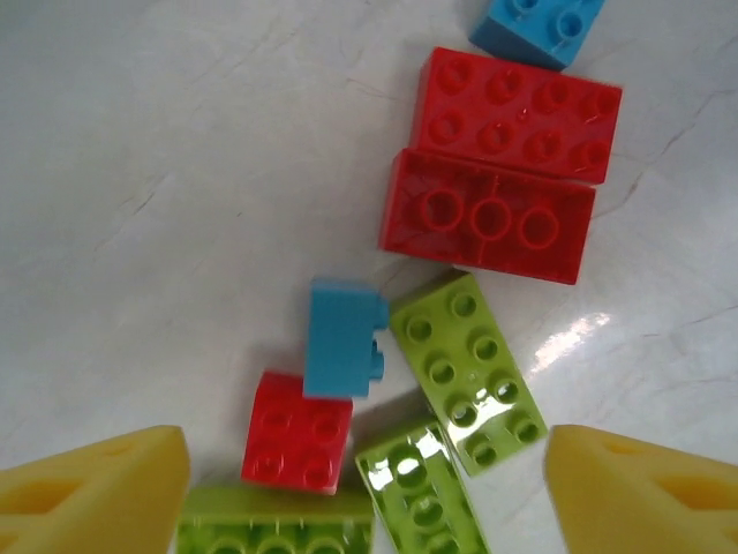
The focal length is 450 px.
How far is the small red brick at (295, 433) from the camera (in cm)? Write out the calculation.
Physical size ≈ 3.2 cm
Edge pixels: (249, 424), (346, 444)
Size in pixels = √((346 − 249)² + (444 − 424)²) = 99 px
Depth = focal length × physical size ÷ size in pixels = 450 × 3.2 ÷ 99 = 14.5 cm
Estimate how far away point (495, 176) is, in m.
0.141
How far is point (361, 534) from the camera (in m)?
0.150
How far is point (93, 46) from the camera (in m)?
0.146
